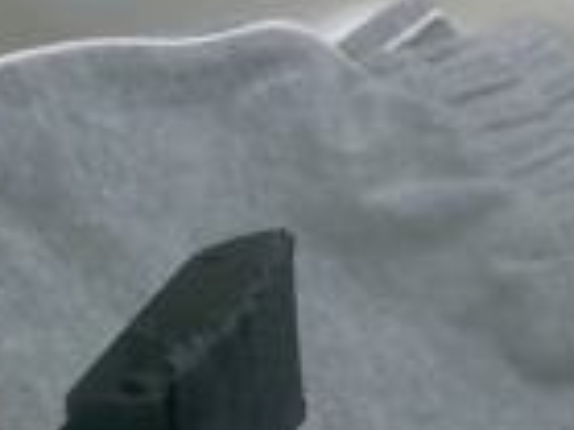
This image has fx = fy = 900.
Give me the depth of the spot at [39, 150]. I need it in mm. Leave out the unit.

214

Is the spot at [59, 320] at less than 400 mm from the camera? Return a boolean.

true

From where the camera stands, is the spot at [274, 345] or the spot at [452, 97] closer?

spot at [274, 345]

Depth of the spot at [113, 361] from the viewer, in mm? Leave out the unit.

76

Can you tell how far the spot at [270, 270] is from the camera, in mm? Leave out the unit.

93

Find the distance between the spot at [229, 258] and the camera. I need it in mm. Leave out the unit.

96

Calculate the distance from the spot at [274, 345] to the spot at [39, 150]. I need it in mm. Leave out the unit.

134

